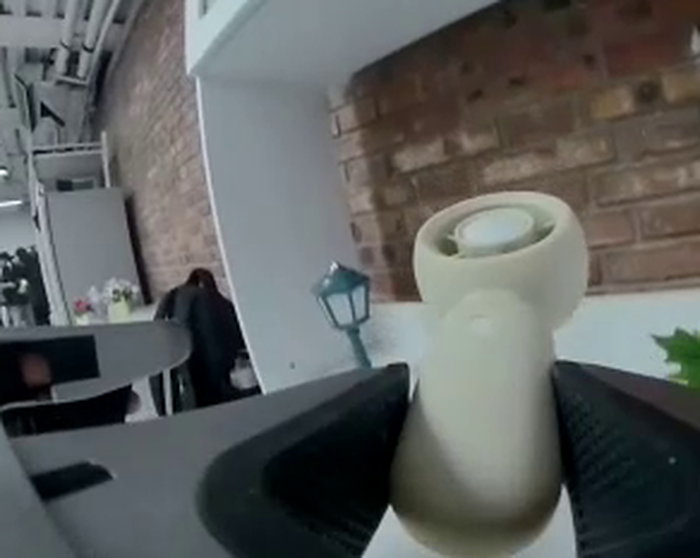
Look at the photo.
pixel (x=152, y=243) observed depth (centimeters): 234.5
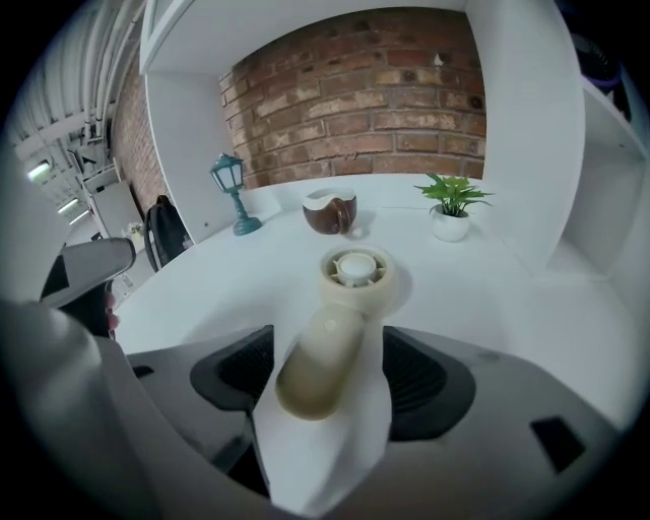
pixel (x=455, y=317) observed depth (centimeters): 11.5
